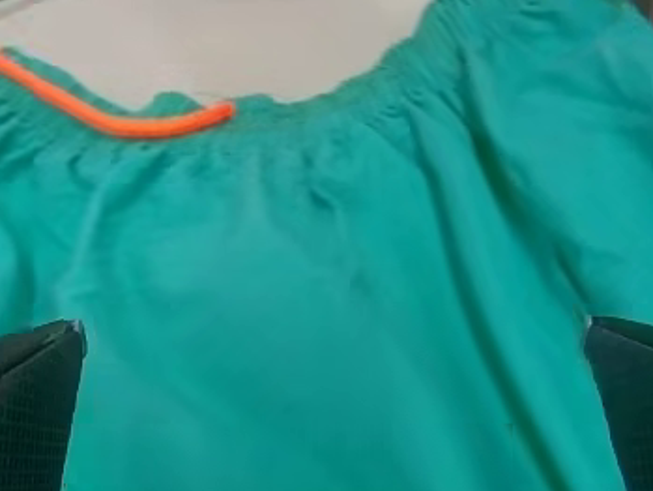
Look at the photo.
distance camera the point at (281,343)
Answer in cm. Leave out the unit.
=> 20.0
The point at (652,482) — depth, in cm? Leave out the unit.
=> 9.0
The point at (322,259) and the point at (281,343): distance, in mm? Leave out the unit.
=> 29
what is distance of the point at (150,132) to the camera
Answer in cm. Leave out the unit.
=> 26.4
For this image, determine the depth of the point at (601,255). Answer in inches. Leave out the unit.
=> 7.5
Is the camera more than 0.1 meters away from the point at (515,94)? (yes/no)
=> yes
